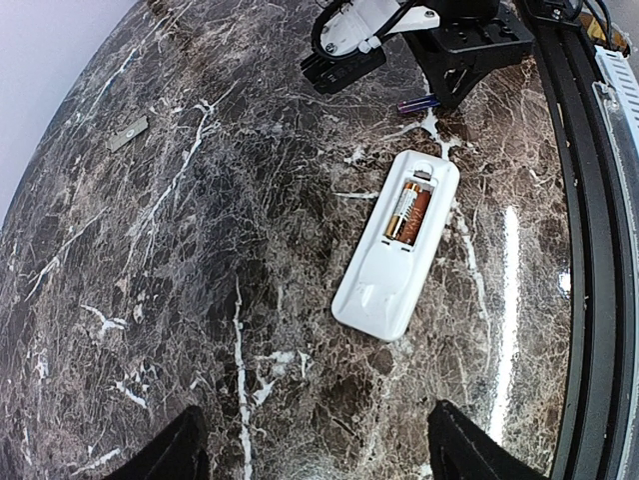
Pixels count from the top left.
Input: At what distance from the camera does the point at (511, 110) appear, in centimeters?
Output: The point at (511, 110) sits about 24.5 cm away.
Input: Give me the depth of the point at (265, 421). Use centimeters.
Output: About 20.8 cm.
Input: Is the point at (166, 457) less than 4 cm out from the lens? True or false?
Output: false
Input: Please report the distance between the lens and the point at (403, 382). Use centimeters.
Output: Roughly 19.7 cm.
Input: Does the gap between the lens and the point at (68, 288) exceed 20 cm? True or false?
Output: true
